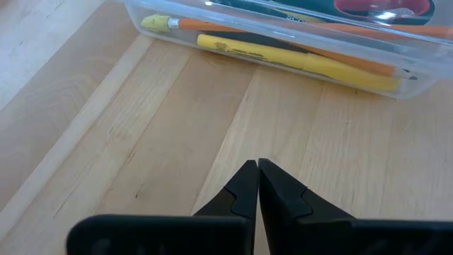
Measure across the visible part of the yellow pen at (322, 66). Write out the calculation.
Real size: about 12.7 cm
Edge pixels: (198, 35), (398, 85)
Size in the image = sqrt((398 - 198)^2 + (85 - 35)^2) = 206 px
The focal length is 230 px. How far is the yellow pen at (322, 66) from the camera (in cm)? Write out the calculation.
Distance = focal length * real size / size in the image = 230 * 12.7 / 206 = 14.2 cm
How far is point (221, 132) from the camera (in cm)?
13.8
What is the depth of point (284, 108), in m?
0.14
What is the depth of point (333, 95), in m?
0.15
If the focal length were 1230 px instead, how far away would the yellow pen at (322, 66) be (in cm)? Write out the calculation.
Distance = focal length * real size / size in the image = 1230 * 12.7 / 206 = 75.8 cm
